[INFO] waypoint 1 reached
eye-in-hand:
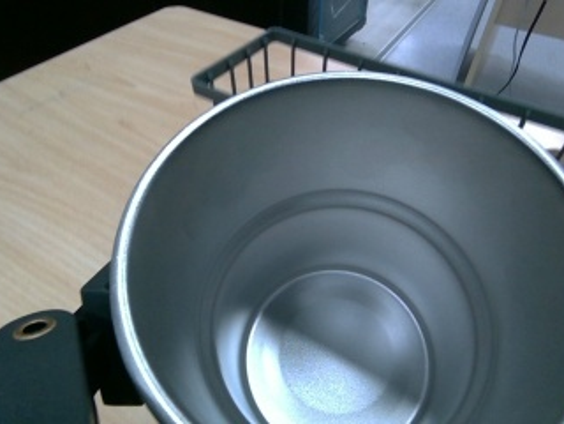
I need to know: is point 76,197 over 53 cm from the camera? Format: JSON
{"value": false}
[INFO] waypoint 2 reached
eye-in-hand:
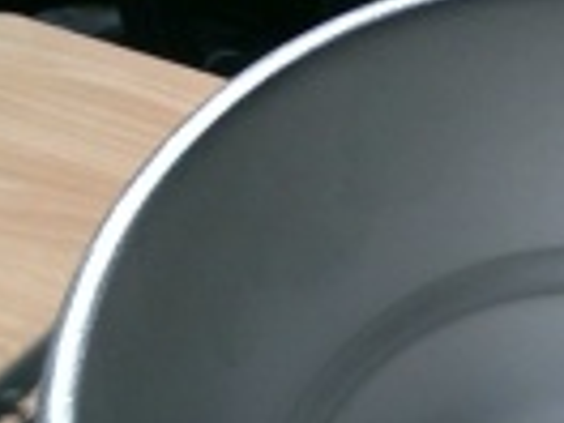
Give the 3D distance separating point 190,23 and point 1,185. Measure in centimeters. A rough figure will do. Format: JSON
{"value_cm": 117}
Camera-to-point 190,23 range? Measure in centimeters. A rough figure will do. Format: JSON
{"value_cm": 158}
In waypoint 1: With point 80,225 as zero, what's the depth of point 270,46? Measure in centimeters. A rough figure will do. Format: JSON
{"value_cm": 19}
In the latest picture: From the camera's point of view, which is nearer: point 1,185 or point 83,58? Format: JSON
{"value": "point 1,185"}
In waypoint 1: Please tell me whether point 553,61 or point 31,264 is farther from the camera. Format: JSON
{"value": "point 553,61"}
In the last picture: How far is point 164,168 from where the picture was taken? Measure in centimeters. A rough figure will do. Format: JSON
{"value_cm": 7}
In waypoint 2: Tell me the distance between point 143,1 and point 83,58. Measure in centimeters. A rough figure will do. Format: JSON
{"value_cm": 104}
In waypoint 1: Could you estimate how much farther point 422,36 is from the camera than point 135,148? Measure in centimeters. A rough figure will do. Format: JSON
{"value_cm": 161}
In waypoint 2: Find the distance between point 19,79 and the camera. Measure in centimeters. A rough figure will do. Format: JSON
{"value_cm": 52}
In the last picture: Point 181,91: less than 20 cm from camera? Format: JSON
{"value": false}
